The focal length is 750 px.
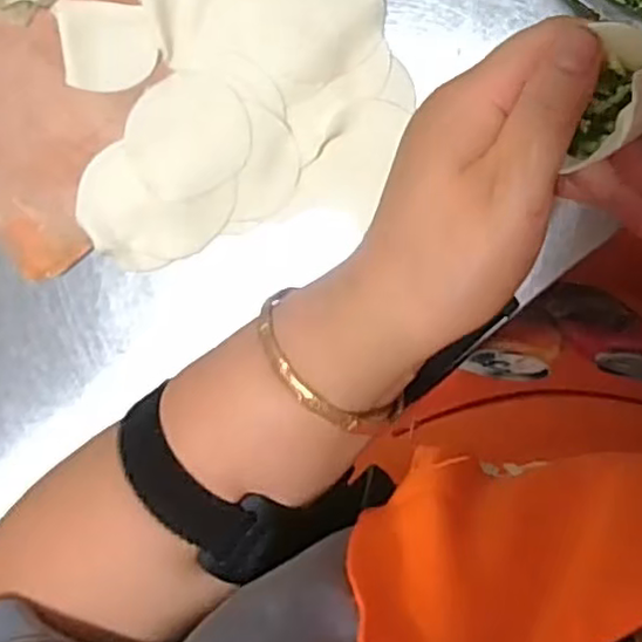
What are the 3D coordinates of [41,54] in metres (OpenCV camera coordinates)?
(-0.167, -0.163, 0.452)

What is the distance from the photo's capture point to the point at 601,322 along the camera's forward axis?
48.3 cm

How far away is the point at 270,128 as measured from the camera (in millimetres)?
430

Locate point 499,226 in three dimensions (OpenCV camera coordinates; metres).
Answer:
(0.056, -0.030, 0.229)

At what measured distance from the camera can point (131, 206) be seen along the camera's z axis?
17.89 inches

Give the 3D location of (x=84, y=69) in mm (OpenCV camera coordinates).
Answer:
(-138, -150, 441)

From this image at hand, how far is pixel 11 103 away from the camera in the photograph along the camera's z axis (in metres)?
0.462

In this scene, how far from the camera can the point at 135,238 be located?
0.464 m

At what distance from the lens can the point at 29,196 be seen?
0.475m

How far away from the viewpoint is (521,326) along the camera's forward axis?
0.469 m

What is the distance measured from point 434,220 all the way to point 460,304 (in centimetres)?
2.8

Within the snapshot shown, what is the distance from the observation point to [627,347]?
1.479 ft

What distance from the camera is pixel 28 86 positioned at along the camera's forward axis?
1.502 feet

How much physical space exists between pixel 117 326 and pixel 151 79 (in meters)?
0.152
